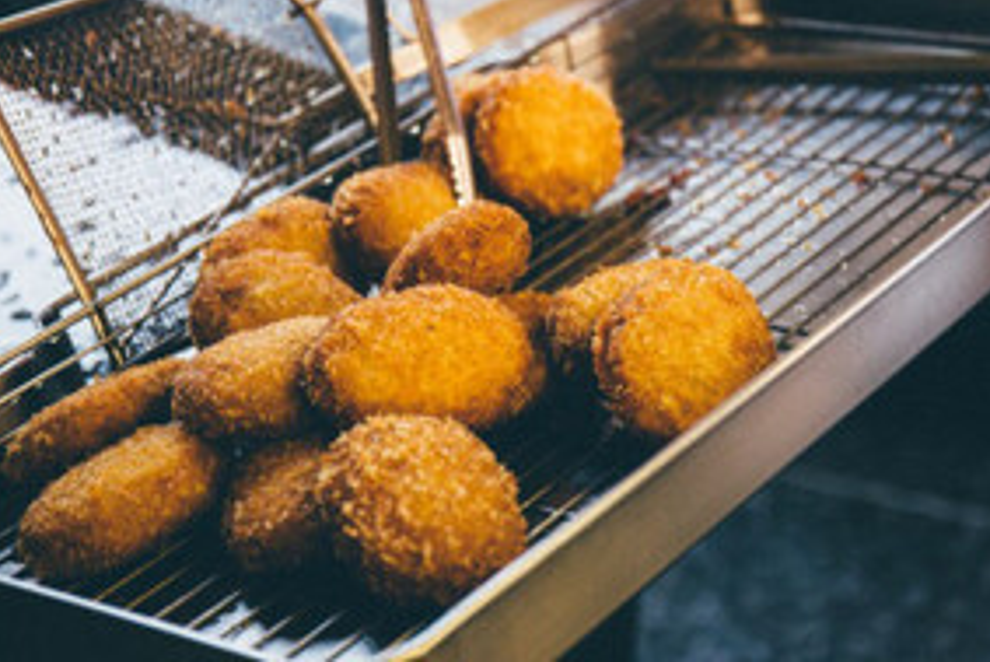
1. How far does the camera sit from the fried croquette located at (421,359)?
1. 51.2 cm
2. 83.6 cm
2.
